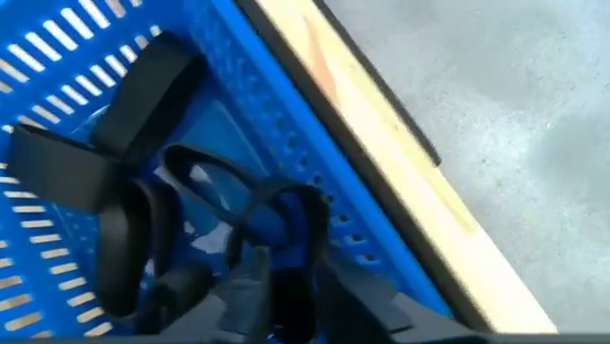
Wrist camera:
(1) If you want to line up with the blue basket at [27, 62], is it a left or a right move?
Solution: left
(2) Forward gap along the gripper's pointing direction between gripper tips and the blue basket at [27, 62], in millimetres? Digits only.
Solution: 36
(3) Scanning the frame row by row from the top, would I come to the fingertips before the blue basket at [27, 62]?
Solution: no
